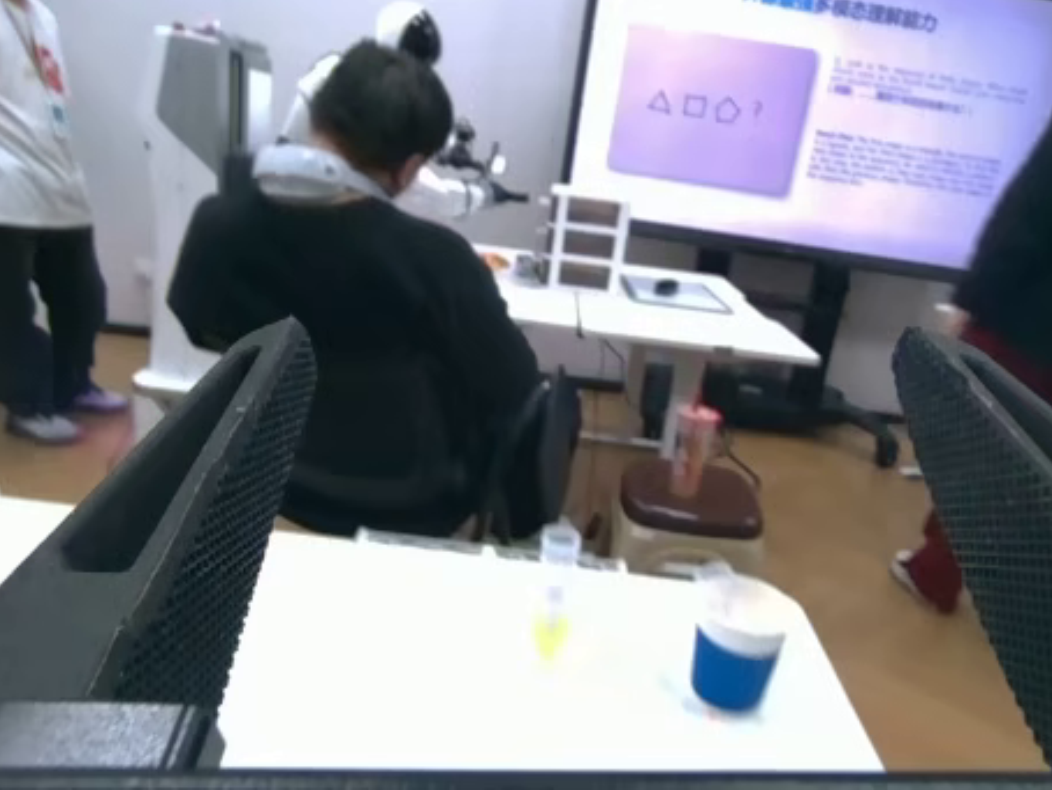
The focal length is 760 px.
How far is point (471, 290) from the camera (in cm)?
121.2
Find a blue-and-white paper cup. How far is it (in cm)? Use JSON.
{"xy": [742, 619], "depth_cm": 58.0}
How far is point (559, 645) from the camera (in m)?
0.613
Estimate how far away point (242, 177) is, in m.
2.071
